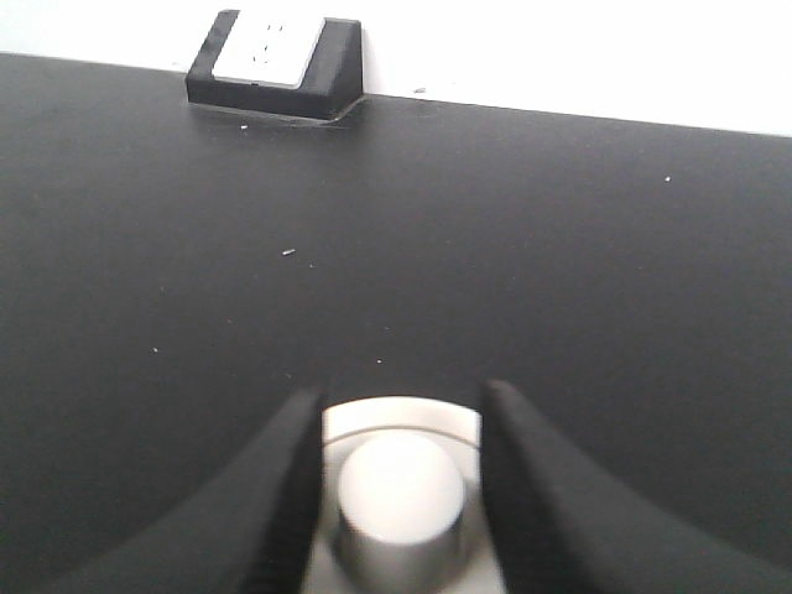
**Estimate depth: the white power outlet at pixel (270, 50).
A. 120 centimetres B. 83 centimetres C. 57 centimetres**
C

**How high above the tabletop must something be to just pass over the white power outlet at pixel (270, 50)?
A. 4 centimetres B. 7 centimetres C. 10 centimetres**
B

